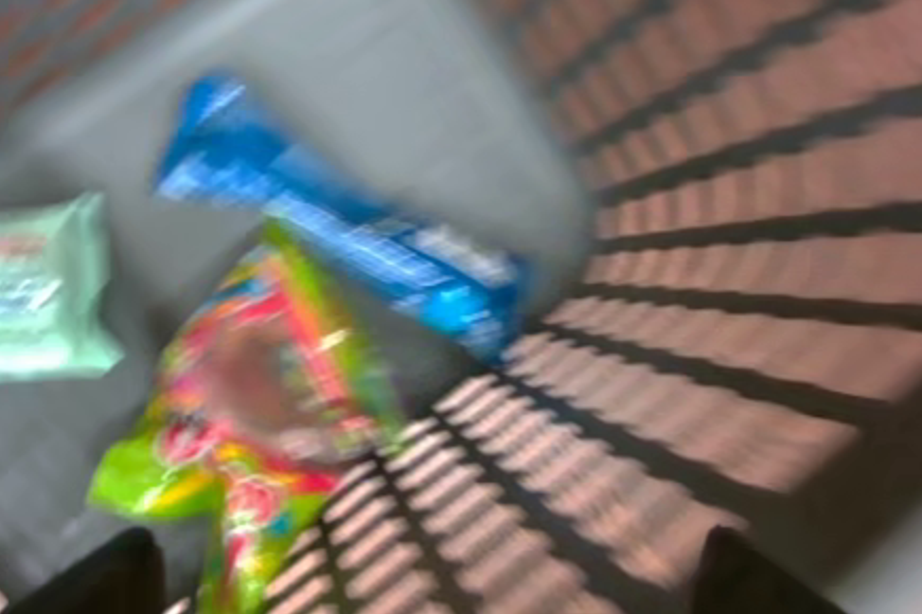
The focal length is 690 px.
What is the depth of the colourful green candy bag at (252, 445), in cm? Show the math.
Actual size ≈ 9.9 cm
Edge pixels: (160, 372), (323, 501)
Size in the image = sqrt((323 - 160)^2 + (501 - 372)^2) = 208 px
Distance from the camera = focal length * actual size / size in the image = 690 * 9.9 / 208 = 32.8 cm
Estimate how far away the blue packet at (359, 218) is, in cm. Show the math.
Actual size ≈ 19.1 cm
Edge pixels: (179, 128), (520, 299)
Size in the image = sqrt((520 - 179)^2 + (299 - 128)^2) = 381 px
Distance from the camera = focal length * actual size / size in the image = 690 * 19.1 / 381 = 34.6 cm
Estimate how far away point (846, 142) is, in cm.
21.6
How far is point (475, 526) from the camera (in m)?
0.229
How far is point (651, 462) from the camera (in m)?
0.199
